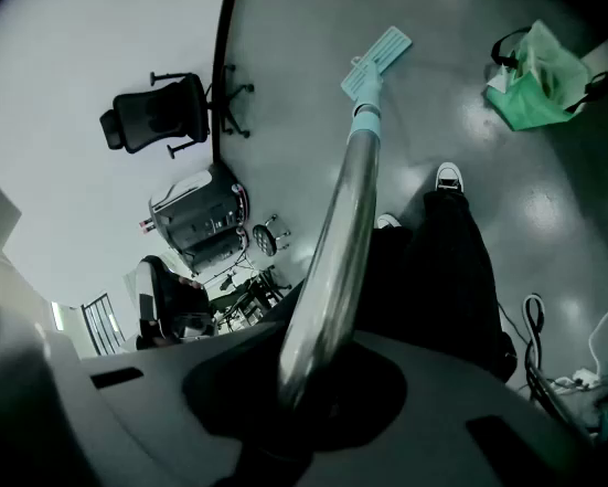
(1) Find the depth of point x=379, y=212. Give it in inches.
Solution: About 32.3 in
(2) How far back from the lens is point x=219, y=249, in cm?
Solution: About 245.3 cm
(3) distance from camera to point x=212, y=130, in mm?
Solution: About 1613 mm
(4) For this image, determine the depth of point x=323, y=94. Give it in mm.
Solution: About 679 mm
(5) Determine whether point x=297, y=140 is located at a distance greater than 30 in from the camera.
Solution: Yes
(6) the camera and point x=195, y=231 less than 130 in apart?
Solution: Yes
